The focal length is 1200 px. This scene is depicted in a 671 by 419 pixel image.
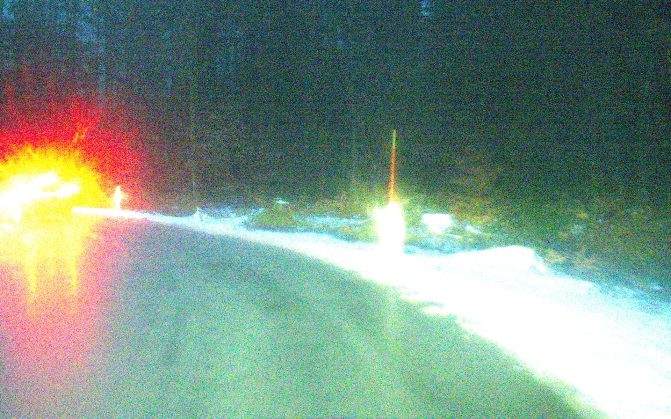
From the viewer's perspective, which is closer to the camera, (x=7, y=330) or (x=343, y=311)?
(x=7, y=330)

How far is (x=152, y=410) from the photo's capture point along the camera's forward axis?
25.8 feet

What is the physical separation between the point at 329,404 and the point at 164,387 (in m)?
1.40

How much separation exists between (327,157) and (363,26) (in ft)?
50.8

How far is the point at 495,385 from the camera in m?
8.78

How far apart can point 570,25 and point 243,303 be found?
16.2 meters

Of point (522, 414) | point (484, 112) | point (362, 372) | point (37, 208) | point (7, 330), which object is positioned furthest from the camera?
point (37, 208)

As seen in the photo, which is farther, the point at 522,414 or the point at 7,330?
the point at 7,330

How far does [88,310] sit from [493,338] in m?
4.82

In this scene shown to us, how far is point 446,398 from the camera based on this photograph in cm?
818

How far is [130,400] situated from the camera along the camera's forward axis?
8229 mm

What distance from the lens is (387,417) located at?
7.61m

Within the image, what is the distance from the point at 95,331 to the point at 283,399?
13.0ft

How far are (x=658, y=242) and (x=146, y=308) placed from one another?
1747 centimetres

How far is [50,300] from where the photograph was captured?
14791 mm

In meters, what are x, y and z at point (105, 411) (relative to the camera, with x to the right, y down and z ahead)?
(-1.48, 1.33, 7.80)

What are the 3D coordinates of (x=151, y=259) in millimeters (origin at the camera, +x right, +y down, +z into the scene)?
(-3236, 962, 21286)

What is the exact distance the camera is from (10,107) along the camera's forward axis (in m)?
69.8

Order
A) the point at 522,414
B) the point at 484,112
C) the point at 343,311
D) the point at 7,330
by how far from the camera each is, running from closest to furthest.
the point at 522,414 < the point at 7,330 < the point at 343,311 < the point at 484,112

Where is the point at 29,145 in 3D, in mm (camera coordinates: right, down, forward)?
(-17706, -3501, 69857)

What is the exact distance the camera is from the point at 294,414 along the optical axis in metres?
7.64

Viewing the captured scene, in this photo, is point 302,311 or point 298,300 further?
point 298,300

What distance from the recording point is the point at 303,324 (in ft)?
39.8
